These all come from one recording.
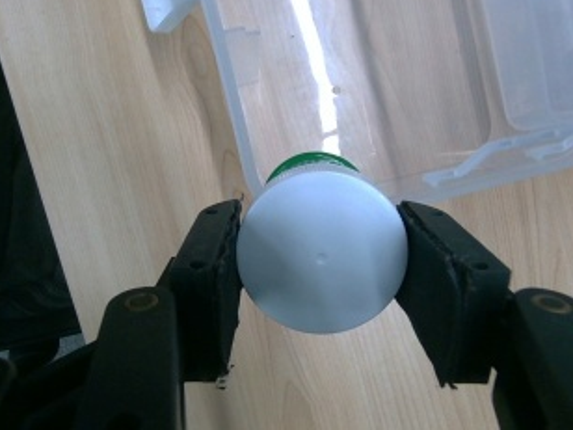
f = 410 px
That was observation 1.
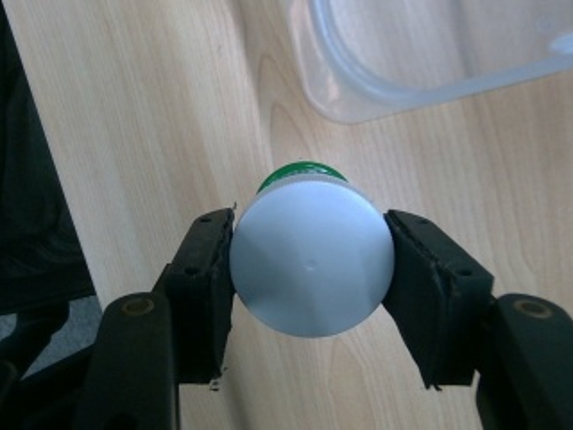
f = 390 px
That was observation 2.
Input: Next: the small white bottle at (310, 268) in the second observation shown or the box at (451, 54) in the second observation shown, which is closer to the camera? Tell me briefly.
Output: Should be the small white bottle.
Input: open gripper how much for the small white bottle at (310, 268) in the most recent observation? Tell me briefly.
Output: Around 3.8 cm, I'd say.
